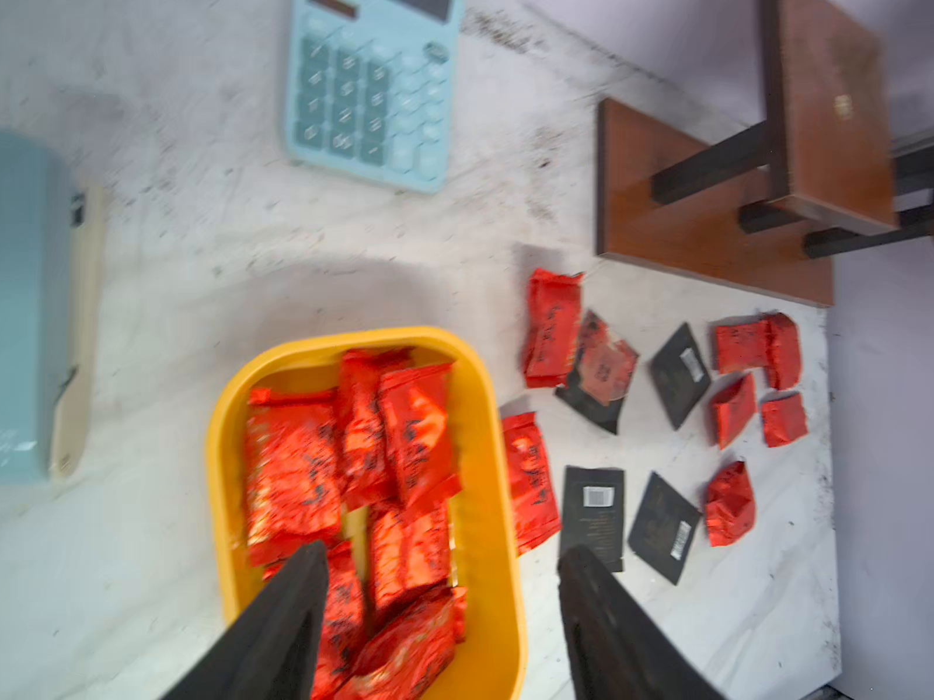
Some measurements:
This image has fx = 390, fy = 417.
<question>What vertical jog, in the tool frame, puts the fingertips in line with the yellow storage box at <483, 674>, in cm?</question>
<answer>down by 22.0 cm</answer>
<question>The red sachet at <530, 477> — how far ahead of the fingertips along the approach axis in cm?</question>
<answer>18.3 cm</answer>
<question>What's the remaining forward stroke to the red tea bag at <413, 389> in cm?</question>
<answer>14.8 cm</answer>
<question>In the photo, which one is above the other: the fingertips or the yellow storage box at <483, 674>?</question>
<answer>the fingertips</answer>
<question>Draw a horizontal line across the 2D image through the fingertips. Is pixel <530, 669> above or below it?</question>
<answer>below</answer>
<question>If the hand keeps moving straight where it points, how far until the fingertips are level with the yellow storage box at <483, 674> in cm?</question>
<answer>8.1 cm</answer>
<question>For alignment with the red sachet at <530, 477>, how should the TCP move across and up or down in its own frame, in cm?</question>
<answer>right by 6.8 cm and down by 15.2 cm</answer>
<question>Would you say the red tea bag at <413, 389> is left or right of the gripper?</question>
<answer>left</answer>
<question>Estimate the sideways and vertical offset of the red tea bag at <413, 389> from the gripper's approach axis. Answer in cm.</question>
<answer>left by 2.2 cm and down by 4.8 cm</answer>
